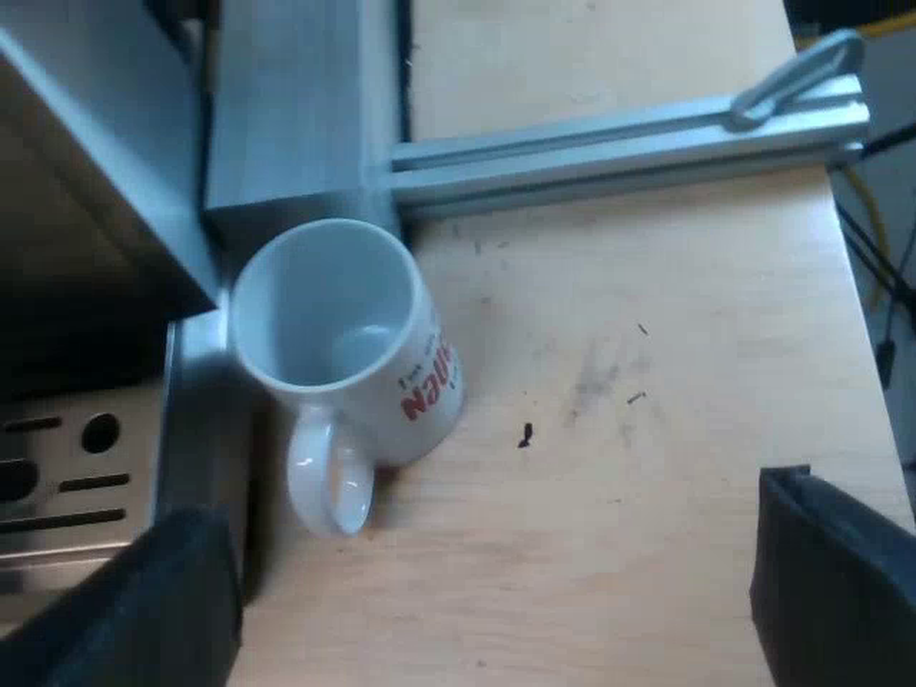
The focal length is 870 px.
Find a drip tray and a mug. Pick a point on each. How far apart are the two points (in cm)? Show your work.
Drip tray: pixel (72, 458), depth: about 39.3 cm
Mug: pixel (344, 337), depth: about 42.9 cm
Offset in the image plane: about 12.8 cm
Depth offset = 42.9 - 39.3 = 3.6 cm
Total distance = sqrt(offset in the image plane^2 + depth offset^2) = sqrt(12.8^2 + 3.6^2) = 13.3 cm
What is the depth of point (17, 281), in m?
0.40
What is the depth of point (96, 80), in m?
0.35
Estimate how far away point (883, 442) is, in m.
0.39
